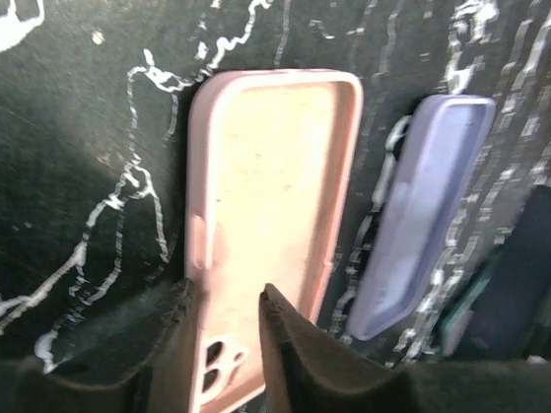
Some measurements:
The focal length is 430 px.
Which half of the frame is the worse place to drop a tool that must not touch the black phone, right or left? Right.
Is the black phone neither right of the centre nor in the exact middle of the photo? No.
